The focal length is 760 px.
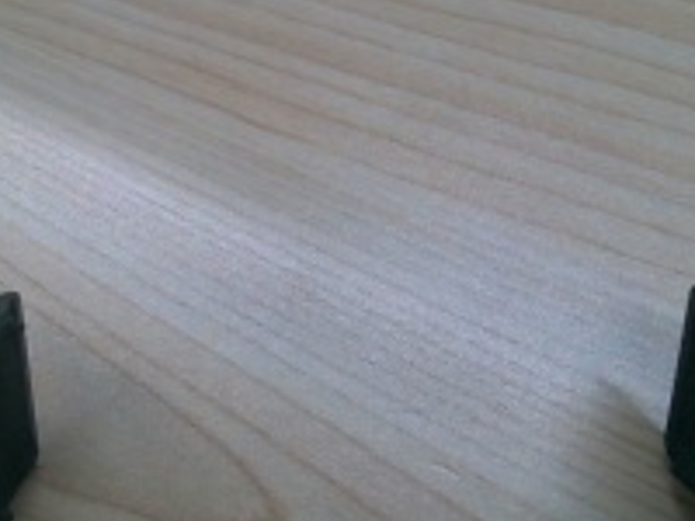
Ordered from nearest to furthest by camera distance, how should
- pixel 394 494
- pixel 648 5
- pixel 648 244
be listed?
pixel 394 494 → pixel 648 244 → pixel 648 5

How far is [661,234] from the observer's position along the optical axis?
0.124 meters

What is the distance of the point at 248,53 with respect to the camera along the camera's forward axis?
0.136 metres

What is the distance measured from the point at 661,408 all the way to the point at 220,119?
3.23 inches

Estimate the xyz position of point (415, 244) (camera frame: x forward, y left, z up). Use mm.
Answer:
(120, -10, 2)

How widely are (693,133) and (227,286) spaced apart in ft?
0.275

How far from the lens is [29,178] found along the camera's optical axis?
12.0 cm

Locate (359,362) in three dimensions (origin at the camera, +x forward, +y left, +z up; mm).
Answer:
(109, -1, -15)

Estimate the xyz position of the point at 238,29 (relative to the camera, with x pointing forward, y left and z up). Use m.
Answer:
(0.139, 0.021, 0.043)

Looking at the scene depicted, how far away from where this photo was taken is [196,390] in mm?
105

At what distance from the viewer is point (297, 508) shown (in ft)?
0.323

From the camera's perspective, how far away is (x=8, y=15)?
0.451 ft

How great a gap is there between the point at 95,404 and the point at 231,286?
2.6cm

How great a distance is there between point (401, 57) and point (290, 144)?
28 millimetres

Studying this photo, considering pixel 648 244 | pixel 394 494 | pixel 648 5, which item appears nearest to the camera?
pixel 394 494

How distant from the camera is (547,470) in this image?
10.4 centimetres

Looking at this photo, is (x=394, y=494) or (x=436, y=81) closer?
(x=394, y=494)

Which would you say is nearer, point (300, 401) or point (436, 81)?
point (300, 401)

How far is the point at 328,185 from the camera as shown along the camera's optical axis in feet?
0.406

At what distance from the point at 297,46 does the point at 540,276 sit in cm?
6.0

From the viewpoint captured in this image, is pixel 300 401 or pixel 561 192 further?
pixel 561 192

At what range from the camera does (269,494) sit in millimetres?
99

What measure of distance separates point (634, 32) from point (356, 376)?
0.087 m
